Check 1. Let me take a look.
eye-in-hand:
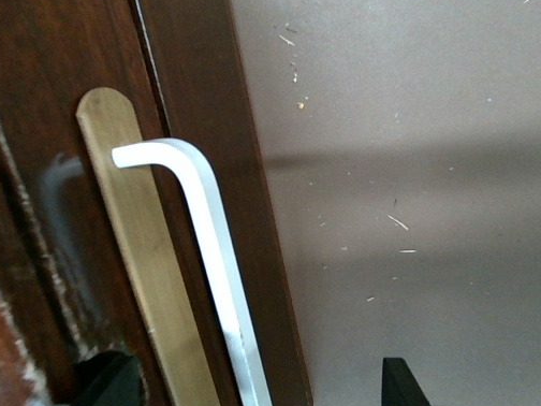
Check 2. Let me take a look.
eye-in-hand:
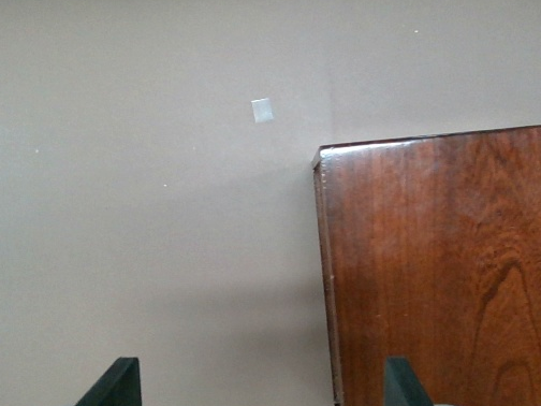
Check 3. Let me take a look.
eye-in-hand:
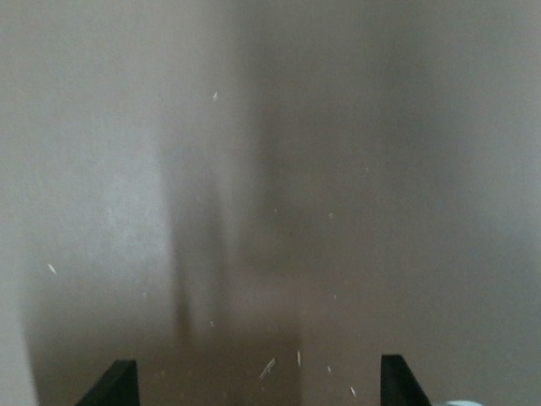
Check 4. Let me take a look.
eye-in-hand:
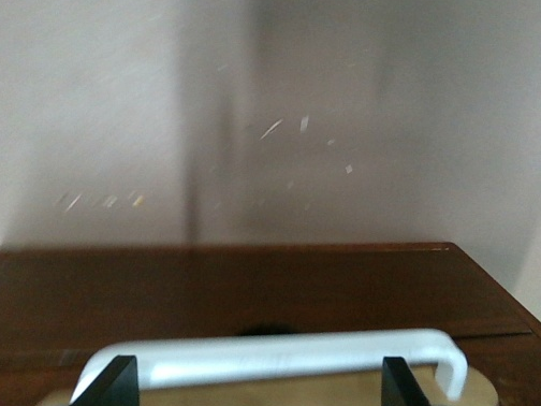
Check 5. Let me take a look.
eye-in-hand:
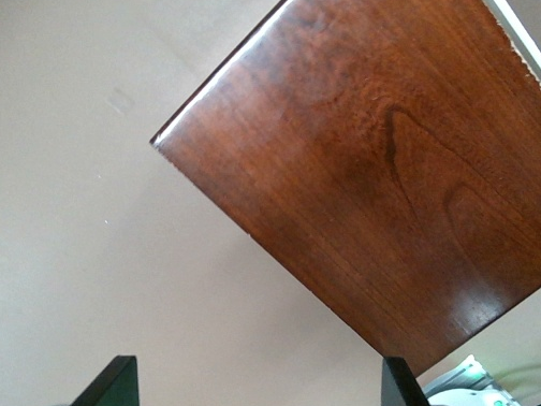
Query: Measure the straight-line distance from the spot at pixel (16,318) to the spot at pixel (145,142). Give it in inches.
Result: 13.7
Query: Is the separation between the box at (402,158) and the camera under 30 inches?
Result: Yep
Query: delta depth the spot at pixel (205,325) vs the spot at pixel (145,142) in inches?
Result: 3.4
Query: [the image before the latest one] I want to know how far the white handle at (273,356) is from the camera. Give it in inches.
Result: 6.5
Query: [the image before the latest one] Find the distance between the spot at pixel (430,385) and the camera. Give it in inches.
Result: 7.2
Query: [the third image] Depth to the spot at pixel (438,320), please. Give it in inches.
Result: 11.3
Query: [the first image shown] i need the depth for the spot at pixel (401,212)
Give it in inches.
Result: 11.1
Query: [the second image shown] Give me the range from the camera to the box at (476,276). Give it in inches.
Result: 13.7
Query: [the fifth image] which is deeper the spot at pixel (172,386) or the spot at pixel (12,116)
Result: spot at pixel (172,386)
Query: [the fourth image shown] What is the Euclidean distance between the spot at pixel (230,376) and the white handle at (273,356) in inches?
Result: 0.7
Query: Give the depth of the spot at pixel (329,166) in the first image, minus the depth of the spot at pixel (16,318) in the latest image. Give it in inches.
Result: -13.8
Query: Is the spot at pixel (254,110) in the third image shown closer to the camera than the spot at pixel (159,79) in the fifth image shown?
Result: Yep
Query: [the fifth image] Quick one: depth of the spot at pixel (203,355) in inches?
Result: 25.6
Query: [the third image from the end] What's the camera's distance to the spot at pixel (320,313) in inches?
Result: 10.9
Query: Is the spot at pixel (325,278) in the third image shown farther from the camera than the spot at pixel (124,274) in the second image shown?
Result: Nope
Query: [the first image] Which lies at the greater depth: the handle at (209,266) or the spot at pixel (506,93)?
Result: spot at pixel (506,93)
